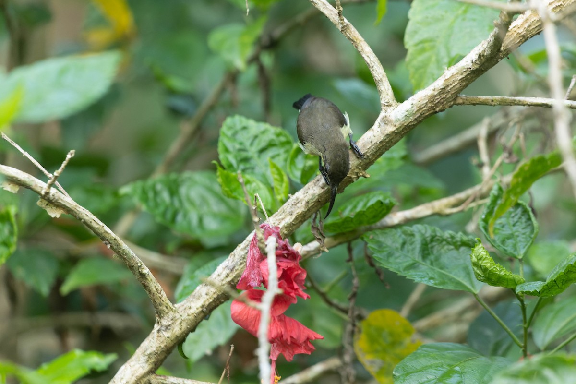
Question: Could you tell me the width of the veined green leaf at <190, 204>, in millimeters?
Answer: 40mm

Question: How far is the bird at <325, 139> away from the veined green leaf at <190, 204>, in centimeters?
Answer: 9.9cm

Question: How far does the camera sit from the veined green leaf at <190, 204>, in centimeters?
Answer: 50.7cm

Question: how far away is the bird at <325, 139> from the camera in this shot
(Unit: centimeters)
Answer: 47.1cm

